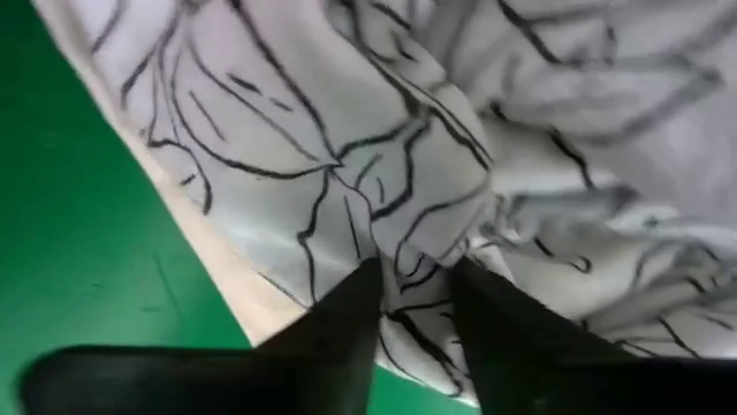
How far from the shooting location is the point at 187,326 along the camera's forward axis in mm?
143

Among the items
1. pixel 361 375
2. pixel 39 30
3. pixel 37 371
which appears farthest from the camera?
pixel 39 30

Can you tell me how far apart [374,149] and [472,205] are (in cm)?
2.9

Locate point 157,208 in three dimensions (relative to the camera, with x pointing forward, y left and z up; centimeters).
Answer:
(12.9, 7.5, 0.1)

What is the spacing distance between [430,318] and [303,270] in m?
0.039

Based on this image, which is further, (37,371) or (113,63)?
(113,63)

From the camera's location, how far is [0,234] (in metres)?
0.127

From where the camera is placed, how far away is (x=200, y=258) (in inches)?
5.32

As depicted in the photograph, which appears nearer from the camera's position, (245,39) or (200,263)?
(245,39)

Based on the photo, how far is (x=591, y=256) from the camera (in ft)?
0.358

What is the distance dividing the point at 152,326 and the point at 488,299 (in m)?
0.128

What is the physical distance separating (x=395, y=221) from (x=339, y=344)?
0.044 m

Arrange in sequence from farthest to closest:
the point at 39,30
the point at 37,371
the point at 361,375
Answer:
the point at 39,30
the point at 361,375
the point at 37,371

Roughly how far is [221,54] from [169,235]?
71 mm

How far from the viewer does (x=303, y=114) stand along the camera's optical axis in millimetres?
94

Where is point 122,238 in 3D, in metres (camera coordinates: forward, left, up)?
(0.131, 0.088, -0.009)

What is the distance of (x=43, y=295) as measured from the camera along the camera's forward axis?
135 millimetres

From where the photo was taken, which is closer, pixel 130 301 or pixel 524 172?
pixel 524 172

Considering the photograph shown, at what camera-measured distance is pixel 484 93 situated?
0.100 m

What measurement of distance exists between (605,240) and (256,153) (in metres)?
0.103

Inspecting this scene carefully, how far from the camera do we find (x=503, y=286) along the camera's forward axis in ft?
0.276

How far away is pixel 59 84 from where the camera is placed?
114mm

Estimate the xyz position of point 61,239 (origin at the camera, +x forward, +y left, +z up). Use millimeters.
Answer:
(129, 108, -10)
